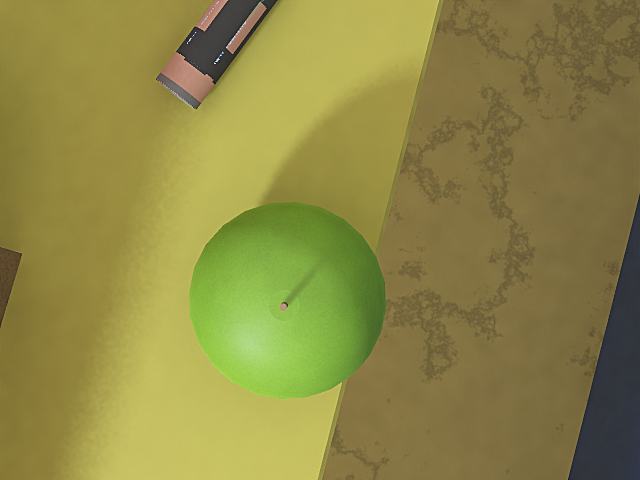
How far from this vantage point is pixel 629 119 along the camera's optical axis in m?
1.130

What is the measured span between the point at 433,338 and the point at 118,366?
77.6 cm

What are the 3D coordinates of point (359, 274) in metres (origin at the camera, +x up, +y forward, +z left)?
(-0.013, 0.330, -0.014)

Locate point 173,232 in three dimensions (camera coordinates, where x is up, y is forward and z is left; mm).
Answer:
(3, 389, 63)

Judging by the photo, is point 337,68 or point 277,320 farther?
point 337,68

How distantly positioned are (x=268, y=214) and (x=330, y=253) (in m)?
0.029

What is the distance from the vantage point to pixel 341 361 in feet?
1.083

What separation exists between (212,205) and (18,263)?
0.087 meters

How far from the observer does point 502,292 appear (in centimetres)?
112.8

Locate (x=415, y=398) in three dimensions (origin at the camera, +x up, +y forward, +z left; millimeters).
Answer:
(-198, 1127, -119)

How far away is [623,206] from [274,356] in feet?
2.960

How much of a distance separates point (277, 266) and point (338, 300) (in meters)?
0.025

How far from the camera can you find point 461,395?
3.697 ft

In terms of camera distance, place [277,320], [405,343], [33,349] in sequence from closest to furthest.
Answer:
1. [277,320]
2. [33,349]
3. [405,343]

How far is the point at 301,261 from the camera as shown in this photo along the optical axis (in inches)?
12.64

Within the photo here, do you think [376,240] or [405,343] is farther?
[405,343]

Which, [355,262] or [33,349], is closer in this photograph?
[355,262]

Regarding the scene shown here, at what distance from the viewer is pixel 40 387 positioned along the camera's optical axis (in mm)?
389

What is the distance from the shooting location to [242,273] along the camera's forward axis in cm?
32.2

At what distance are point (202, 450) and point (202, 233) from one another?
0.093 m

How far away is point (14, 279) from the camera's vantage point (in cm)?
38.9

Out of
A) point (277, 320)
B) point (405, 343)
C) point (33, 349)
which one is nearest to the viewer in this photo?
point (277, 320)

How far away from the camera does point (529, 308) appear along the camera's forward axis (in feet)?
3.700
